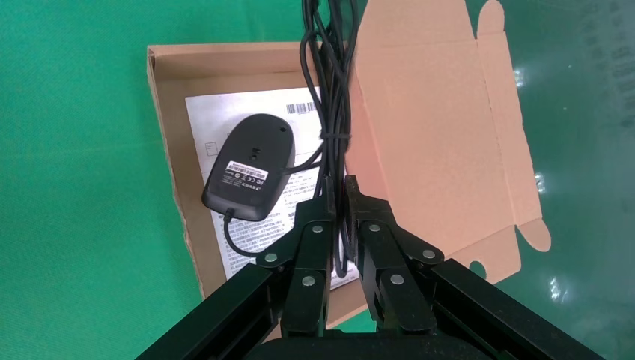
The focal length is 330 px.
Quick one: depth of the mouse near column 248, row 166 in mm? Number only.
262

Quick one: depth of point column 316, row 310 in mm? Number only.
80

Quick one: depth of point column 76, row 331 in mm? Number only.
232

Quick one: depth of point column 592, row 108 in mm? Number only.
587

